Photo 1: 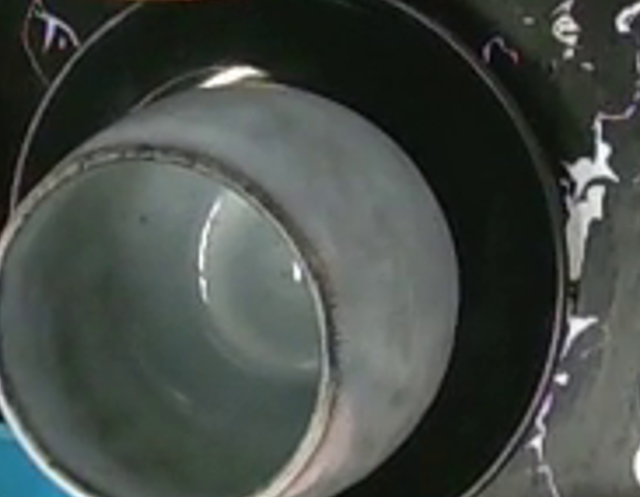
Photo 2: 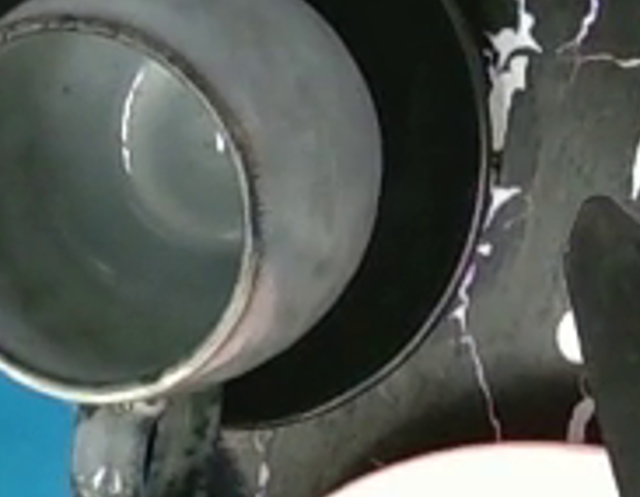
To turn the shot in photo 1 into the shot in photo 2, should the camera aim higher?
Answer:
no
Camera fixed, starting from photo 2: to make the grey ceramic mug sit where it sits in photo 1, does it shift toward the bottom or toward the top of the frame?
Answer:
toward the bottom
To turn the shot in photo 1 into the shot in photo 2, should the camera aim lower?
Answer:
yes
